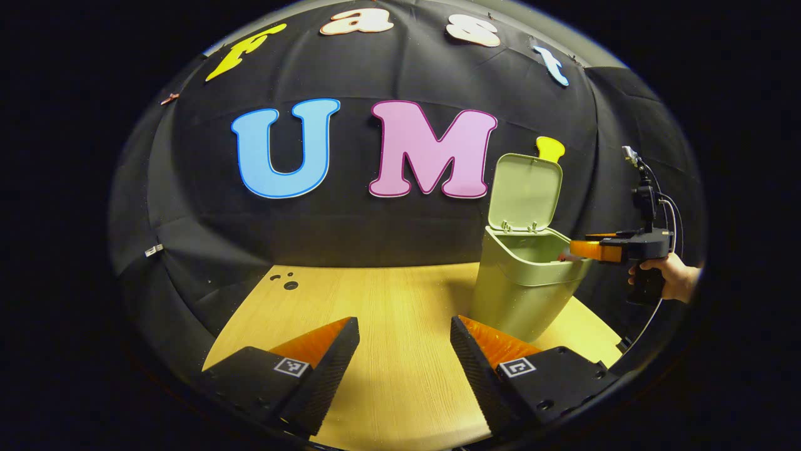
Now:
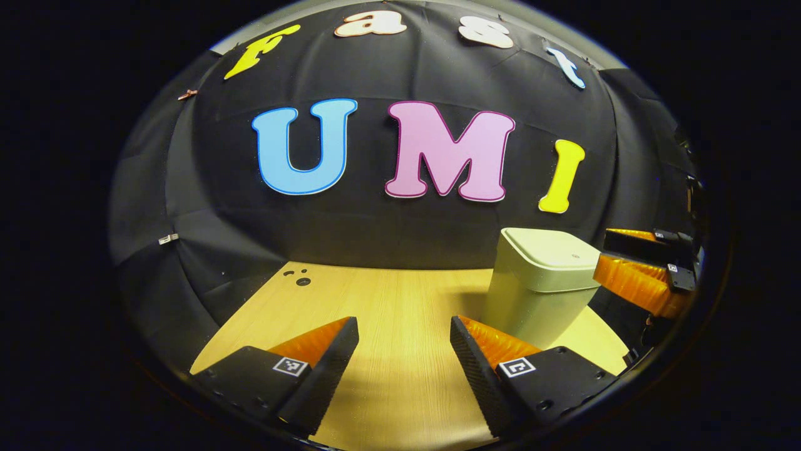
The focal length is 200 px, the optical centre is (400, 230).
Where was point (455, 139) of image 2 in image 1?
[438, 138]
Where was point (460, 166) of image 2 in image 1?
[443, 164]
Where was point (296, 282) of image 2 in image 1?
[284, 286]
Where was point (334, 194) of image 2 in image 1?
[317, 196]
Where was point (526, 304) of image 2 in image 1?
[513, 297]
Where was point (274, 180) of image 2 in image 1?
[255, 184]
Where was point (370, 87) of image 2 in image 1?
[353, 86]
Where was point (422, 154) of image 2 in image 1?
[405, 153]
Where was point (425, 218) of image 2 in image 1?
[410, 217]
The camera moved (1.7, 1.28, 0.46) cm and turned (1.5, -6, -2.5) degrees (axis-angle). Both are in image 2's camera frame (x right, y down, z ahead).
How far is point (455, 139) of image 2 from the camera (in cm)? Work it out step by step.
Same point in image 1: (438, 138)
Lens distortion: too large to triangulate
Depth by eye ≈ 46.9 cm
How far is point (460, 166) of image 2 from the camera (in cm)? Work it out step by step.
Same point in image 1: (443, 164)
Lens distortion: too large to triangulate
Depth by eye ≈ 50.5 cm
